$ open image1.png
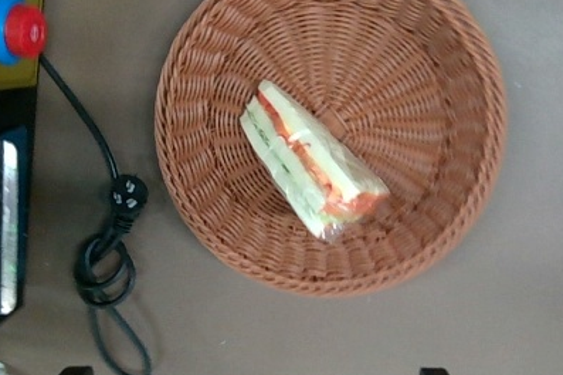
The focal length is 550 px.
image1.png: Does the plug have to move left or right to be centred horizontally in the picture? right
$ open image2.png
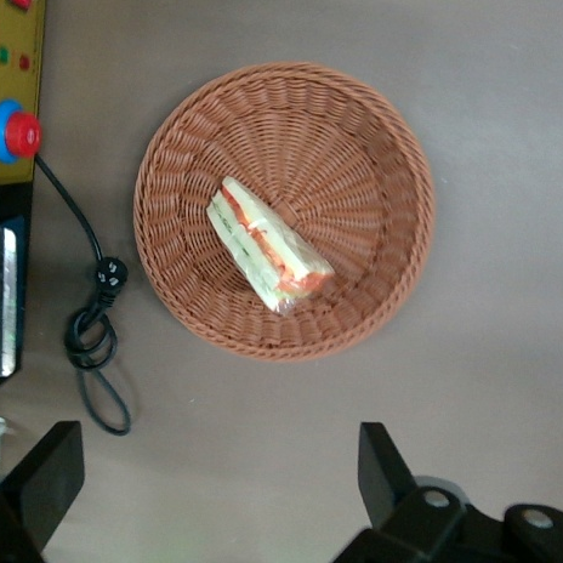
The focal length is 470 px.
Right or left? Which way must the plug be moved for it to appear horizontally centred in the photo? right
